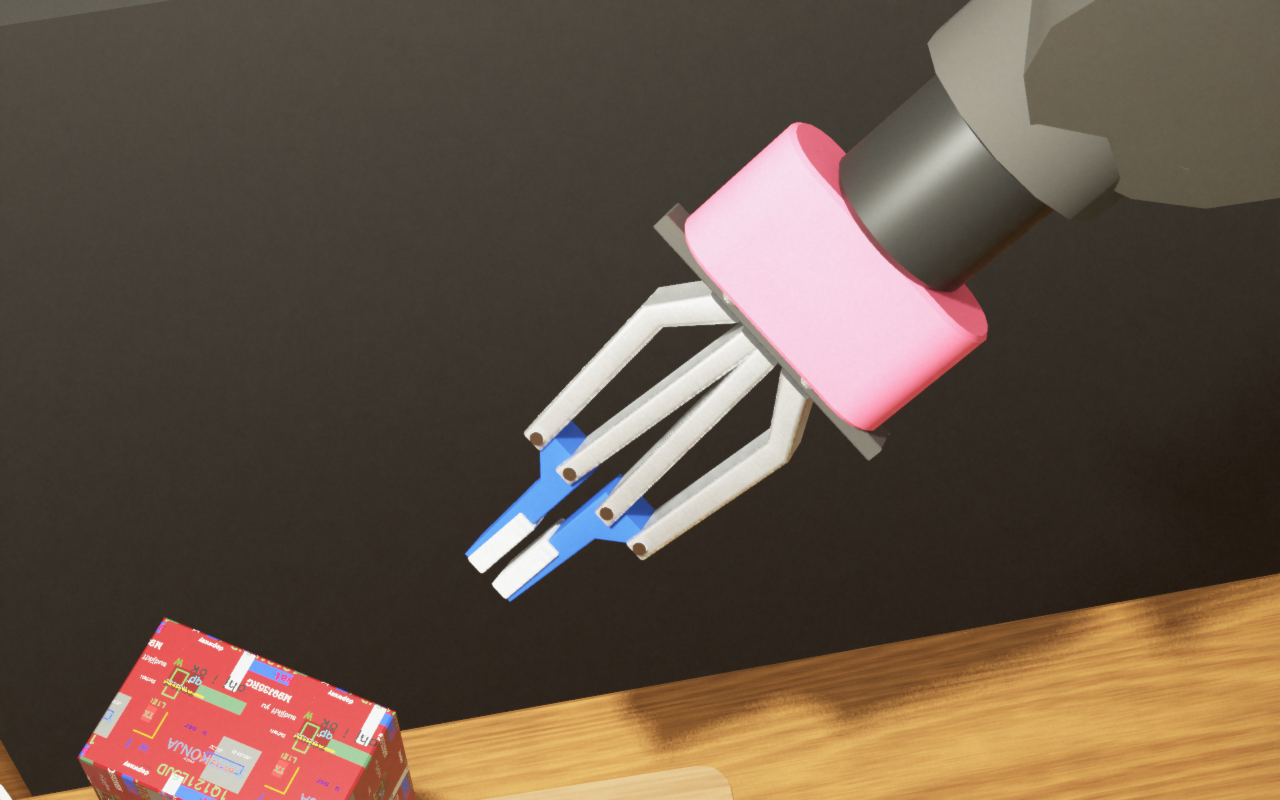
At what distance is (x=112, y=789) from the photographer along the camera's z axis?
82.4 cm

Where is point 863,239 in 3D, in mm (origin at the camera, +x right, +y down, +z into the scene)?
(64, -46, 678)

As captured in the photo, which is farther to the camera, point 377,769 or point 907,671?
point 907,671

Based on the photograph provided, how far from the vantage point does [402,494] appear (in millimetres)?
1383

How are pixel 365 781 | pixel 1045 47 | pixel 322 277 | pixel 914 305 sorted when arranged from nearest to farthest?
pixel 1045 47 → pixel 914 305 → pixel 365 781 → pixel 322 277

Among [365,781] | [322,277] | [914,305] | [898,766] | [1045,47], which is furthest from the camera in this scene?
[322,277]

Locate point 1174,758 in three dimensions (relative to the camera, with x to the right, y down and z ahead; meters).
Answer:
(0.220, 0.147, 0.979)

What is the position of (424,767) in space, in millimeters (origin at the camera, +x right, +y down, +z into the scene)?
(-89, 152, 982)

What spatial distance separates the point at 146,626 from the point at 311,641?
10.9 cm

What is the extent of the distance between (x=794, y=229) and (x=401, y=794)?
0.293 m

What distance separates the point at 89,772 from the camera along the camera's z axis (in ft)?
2.689

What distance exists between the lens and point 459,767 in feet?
3.219

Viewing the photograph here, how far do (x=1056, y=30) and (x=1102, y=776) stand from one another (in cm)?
45.5

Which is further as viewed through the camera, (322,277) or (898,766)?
(322,277)

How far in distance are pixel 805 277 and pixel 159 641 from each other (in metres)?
0.288

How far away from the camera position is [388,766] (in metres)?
0.834

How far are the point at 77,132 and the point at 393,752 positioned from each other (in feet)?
1.252

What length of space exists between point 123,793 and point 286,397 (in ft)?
1.564

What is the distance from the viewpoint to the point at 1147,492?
5.104ft

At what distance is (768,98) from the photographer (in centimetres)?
114.6

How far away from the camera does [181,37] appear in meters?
1.036

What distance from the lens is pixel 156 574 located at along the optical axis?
1406mm
